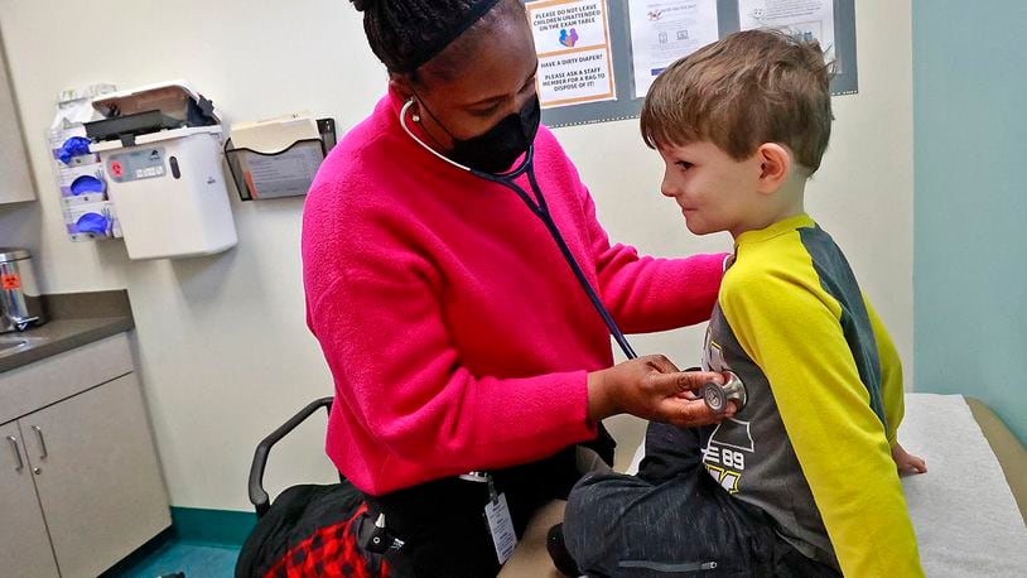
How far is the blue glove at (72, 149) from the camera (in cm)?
212.5
